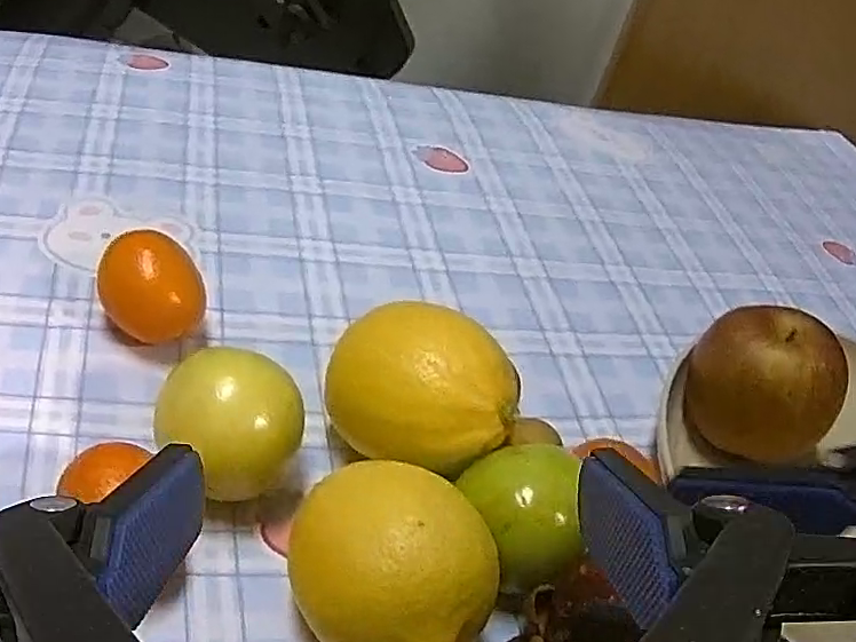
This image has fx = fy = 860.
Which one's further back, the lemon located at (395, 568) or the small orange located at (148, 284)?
the small orange
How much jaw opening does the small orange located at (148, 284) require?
roughly 36 millimetres
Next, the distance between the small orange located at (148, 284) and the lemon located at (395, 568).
roughly 138 millimetres
